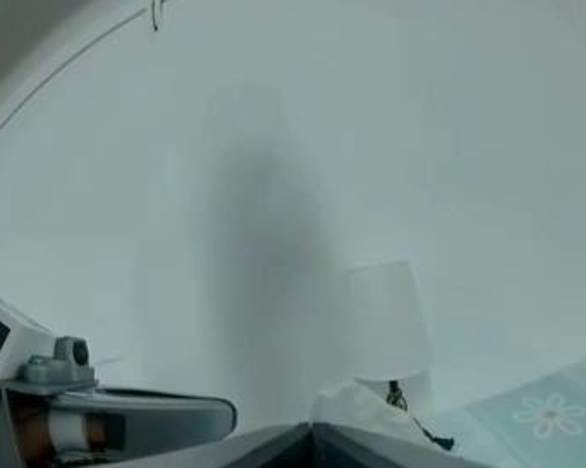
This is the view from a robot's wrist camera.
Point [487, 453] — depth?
About 28.5 centimetres.

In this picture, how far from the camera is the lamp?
The lamp sits about 35.1 centimetres away.

